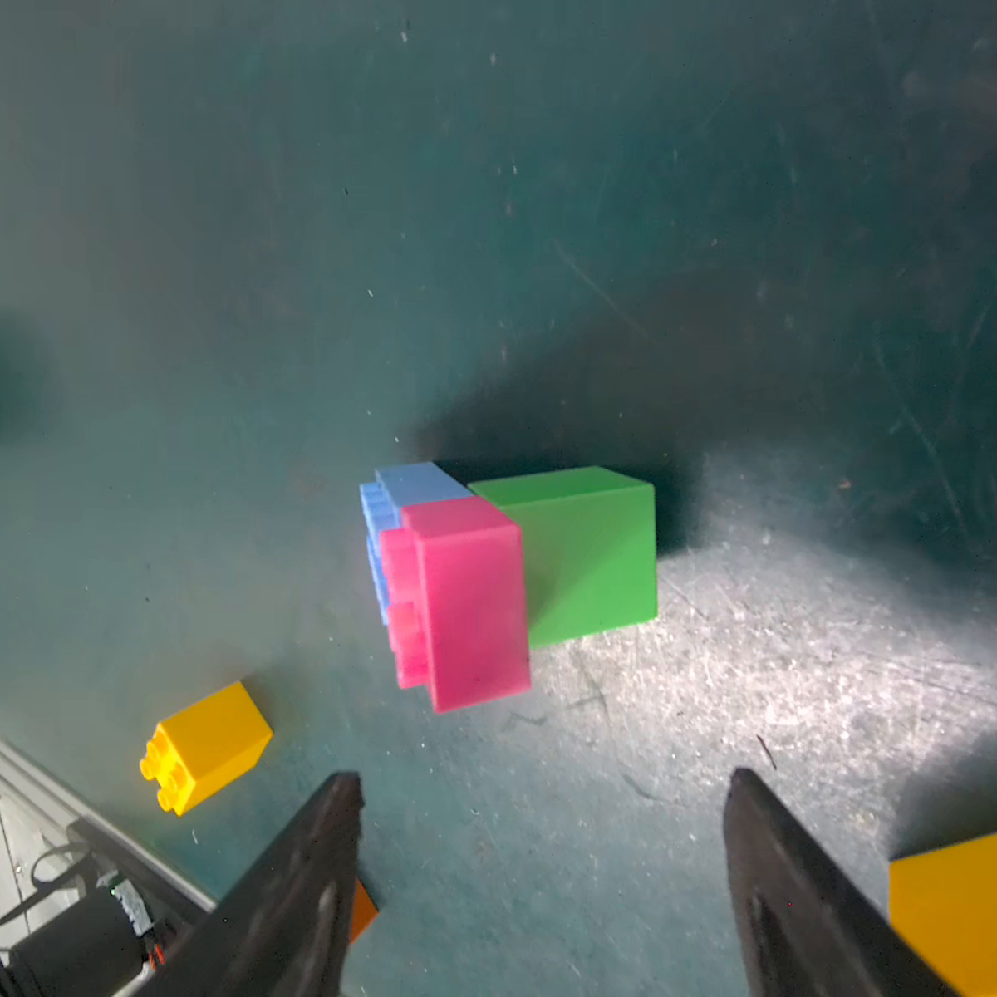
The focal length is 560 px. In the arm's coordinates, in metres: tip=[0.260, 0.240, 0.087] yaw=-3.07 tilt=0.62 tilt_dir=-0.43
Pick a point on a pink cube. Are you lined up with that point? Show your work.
Pink cube: at (455, 552)
Going straight down, the gripper lands at: (674, 635)
Error right in the picture ≈ -0.021 m
Error up in the picture ≈ 0.037 m
Picture right, in the arm's axes = (cos(yaw), sin(yaw)) = (cos(-3.07), sin(-3.07)) = (-0.997, -0.072)
Picture up, in the arm's axes = (-sin(yaw), cos(yaw)) = (0.072, -0.997)
Move = error right × picture right + error up × picture up = -0.021 × (-0.997, -0.072) + 0.037 × (0.072, -0.997) = (0.024, -0.035) m
Goal = tip + move = (0.260, 0.240) + (0.024, -0.035) = (0.284, 0.205) m
Length of the move = √(0.024² + (-0.035)²) = 0.042 m
Lined up (within 0.02 m)? 0.042 ≥ 0.02, so no
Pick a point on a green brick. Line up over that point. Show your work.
Green brick: at (582, 513)
Going straight down, the gripper lands at: (674, 635)
Error right in the picture ≈ -0.011 m
Error up in the picture ≈ 0.038 m
Picture right, in the arm's axes = (cos(yaw), sin(yaw)) = (cos(-3.07), sin(-3.07)) = (-0.997, -0.072)
Picture up, in the arm's axes = (-sin(yaw), cos(yaw)) = (0.072, -0.997)
Move = error right × picture right + error up × picture up = -0.011 × (-0.997, -0.072) + 0.038 × (0.072, -0.997) = (0.014, -0.037) m
Goal = tip + move = (0.260, 0.240) + (0.014, -0.037) = (0.274, 0.203) m
Length of the move = √(0.014² + (-0.037)²) = 0.040 m
Lined up before moving (within 0.02 m)? 0.040 ≥ 0.02, so no
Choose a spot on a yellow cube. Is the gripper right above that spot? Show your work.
Yellow cube: at (206, 745)
Going straight down, the gripper lands at: (674, 635)
Error right in the picture ≈ -0.210 m
Error up in the picture ≈ -0.091 m
Picture right, in the arm's axes = (cos(yaw), sin(yaw)) = (cos(-3.07), sin(-3.07)) = (-0.997, -0.072)
Picture up, in the arm's axes = (-sin(yaw), cos(yaw)) = (0.072, -0.997)
Move = error right × picture right + error up × picture up = -0.210 × (-0.997, -0.072) + (-0.091) × (0.072, -0.997) = (0.203, 0.106) m
Goal = tip + move = (0.260, 0.240) + (0.203, 0.106) = (0.463, 0.346) m
Length of the move = √(0.203² + 0.106²) = 0.229 m
Lined up (within 0.02 m)? 0.229 ≥ 0.02, so no
